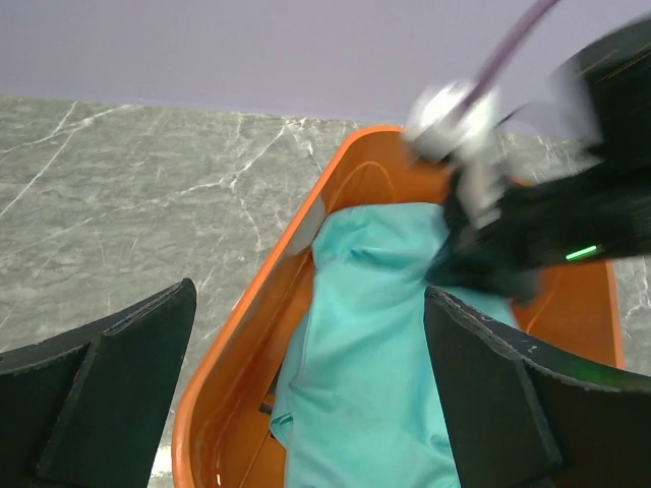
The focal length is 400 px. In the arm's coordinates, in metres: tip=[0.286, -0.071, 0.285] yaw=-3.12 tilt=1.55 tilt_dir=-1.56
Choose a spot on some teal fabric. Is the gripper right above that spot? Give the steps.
Teal fabric: at (358, 422)
Where the gripper would land: (247, 441)
Offset right in the image ≈ 0.085 m
Offset up in the image ≈ 0.010 m
Image right, in the arm's axes = (cos(yaw), sin(yaw)) = (cos(-3.12), sin(-3.12)) = (-1.000, -0.022)
Image up, in the arm's axes = (-sin(yaw), cos(yaw)) = (0.022, -1.000)
Move = offset right × image right + offset up × image up = 0.085 × (-1.000, -0.022) + 0.010 × (0.022, -1.000) = (-0.085, -0.012) m
New position = tip + move = (0.286, -0.071) + (-0.085, -0.012) = (0.201, -0.083) m
Length of the move = √((-0.085)² + (-0.012)²) = 0.086 m
Lined up (within 0.02 m)? 0.086 ≥ 0.02, so no
